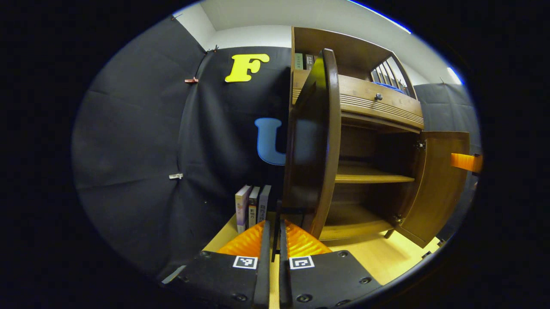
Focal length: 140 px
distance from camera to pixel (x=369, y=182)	362 millimeters
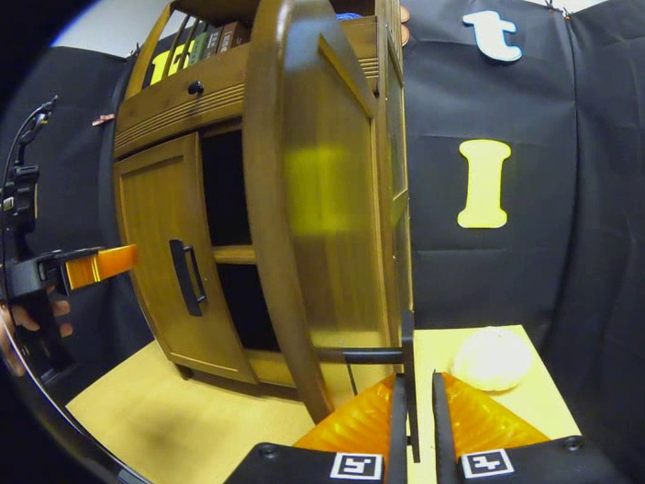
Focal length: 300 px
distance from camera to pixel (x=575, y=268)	731 millimeters
